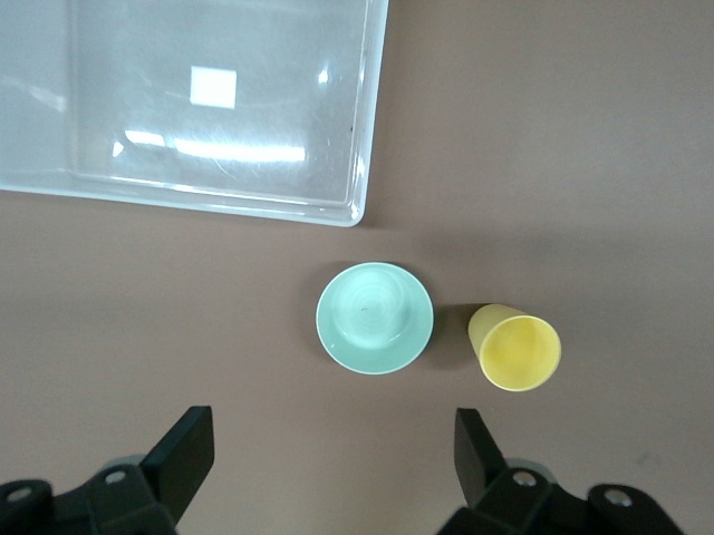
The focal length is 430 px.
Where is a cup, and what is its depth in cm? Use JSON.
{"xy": [517, 344], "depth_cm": 45.6}
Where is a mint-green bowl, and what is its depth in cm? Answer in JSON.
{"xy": [375, 311], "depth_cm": 48.5}
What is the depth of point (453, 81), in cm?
44.1
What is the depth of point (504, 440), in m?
0.520
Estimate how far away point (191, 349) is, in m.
0.489
